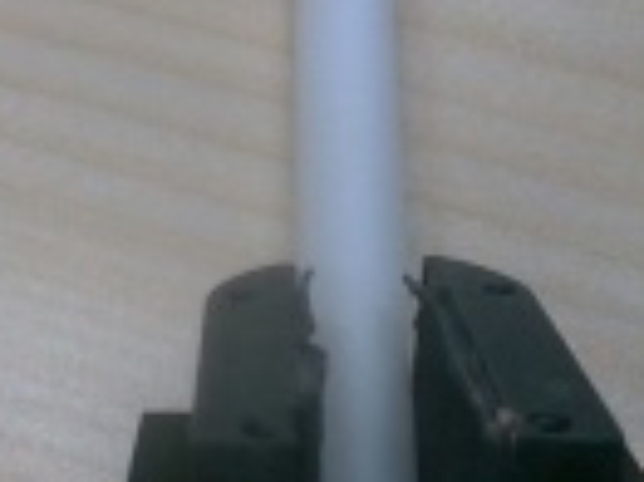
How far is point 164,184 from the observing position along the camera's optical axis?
0.129 m

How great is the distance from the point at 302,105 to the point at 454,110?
22mm

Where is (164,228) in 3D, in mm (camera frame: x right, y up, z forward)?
(-19, 1, 126)

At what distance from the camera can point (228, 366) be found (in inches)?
3.24

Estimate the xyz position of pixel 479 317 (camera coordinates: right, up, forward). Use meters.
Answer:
(0.013, -0.006, 0.087)

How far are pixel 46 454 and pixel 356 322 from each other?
4.1 centimetres

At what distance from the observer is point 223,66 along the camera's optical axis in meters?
0.137

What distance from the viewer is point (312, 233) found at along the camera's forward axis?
100mm

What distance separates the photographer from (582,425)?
7.4 centimetres

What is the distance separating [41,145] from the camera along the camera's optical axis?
0.429ft

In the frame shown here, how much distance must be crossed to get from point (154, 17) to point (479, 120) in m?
0.044

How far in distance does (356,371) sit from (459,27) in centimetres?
6.3

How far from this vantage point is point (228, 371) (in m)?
0.082

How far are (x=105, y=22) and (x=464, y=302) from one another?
0.073 metres

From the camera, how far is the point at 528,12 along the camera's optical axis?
14.1 cm

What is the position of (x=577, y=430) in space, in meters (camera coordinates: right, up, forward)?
(0.017, -0.013, 0.074)

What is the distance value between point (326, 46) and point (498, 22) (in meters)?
0.032

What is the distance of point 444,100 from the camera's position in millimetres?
134
